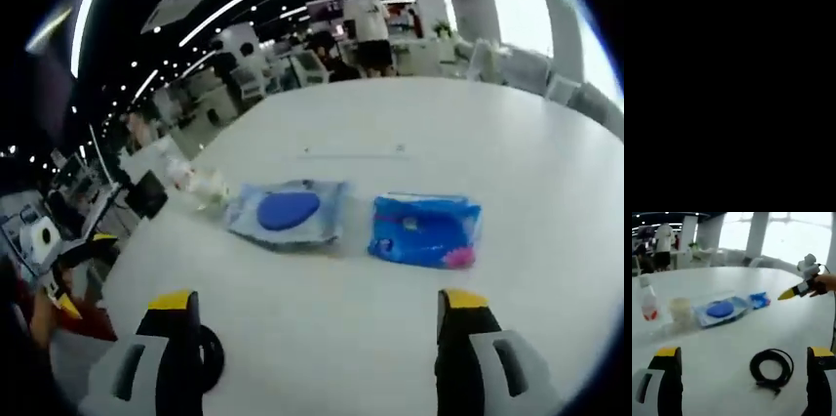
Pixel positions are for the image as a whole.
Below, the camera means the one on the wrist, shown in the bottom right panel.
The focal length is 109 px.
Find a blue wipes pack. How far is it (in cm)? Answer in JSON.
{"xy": [758, 300], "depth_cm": 52.3}
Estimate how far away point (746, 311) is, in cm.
44.3
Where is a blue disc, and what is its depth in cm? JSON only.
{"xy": [721, 309], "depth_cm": 40.0}
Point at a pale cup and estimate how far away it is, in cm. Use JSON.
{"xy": [680, 309], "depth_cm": 25.4}
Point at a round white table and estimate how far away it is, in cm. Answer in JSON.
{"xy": [729, 341], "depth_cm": 29.1}
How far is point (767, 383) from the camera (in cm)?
18.0
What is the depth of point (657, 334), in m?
0.237
